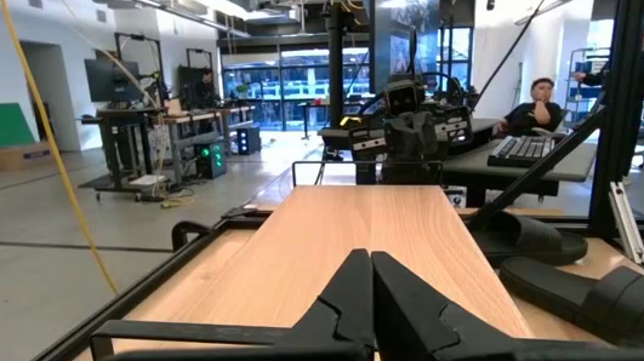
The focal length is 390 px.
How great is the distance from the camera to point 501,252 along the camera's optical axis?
1.930ft

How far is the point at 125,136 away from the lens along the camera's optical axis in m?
4.30

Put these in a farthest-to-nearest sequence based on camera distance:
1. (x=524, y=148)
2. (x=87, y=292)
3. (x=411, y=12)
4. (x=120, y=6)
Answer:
(x=120, y=6), (x=87, y=292), (x=411, y=12), (x=524, y=148)

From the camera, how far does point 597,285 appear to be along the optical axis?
427 millimetres

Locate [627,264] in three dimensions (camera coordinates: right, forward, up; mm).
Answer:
(474, 584, -131)

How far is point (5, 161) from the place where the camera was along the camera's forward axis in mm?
5078

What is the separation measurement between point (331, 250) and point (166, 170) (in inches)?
181.27

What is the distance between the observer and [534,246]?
57.5 centimetres

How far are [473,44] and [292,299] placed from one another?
542.1 cm

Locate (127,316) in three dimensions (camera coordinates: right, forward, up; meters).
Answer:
(-0.248, 0.501, -0.175)

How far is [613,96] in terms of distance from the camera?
0.64 m

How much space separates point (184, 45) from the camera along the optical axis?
18.343 feet

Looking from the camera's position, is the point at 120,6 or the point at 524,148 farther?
the point at 120,6

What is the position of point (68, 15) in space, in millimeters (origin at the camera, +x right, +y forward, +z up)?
(-3372, 5381, 2201)

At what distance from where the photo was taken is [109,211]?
3.81 m

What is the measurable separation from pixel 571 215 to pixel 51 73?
6.35m

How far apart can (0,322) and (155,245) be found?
103.8cm

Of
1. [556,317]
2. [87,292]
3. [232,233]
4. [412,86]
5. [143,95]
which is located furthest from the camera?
[143,95]

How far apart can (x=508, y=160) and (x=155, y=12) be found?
18.571 ft

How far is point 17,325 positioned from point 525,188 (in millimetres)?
2466

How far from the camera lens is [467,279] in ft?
0.89

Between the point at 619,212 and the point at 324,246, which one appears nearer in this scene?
the point at 324,246
